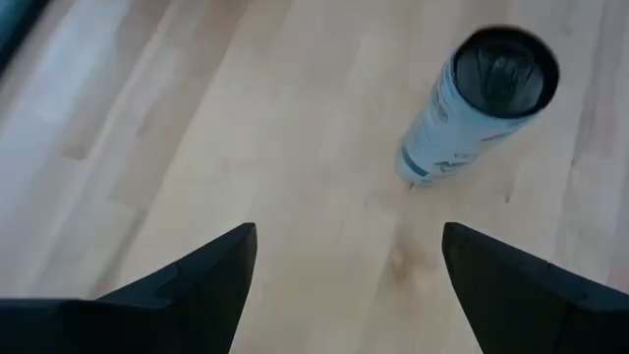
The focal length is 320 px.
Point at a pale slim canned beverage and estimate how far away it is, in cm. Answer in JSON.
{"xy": [496, 83], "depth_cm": 17.0}
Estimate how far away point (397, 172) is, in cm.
32.1
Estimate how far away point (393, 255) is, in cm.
30.5
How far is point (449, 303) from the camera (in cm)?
29.3
